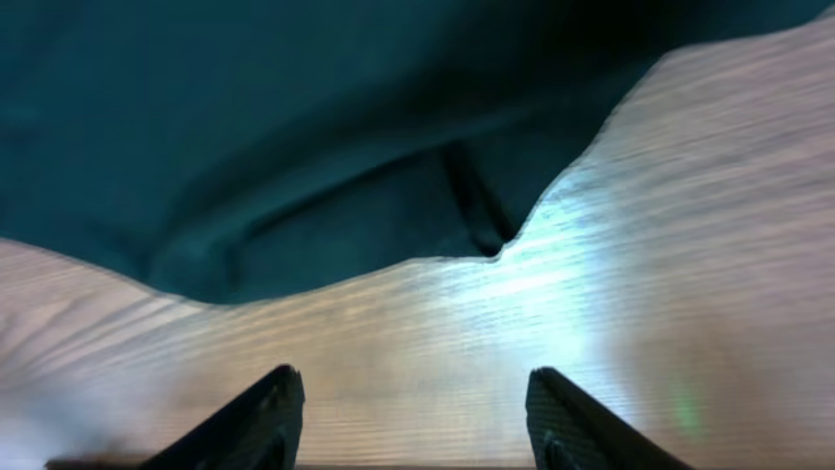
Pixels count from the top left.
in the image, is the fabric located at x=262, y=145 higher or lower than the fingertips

In the image, the fabric located at x=262, y=145 appears higher than the fingertips.

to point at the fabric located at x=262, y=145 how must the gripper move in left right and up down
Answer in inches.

That's 2.4 inches left and 1.3 inches up.

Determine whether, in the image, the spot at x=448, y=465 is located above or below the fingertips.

In the image, the spot at x=448, y=465 is below the fingertips.

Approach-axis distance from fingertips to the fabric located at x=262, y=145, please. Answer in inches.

Roughly 3.7 inches ahead of the tips.

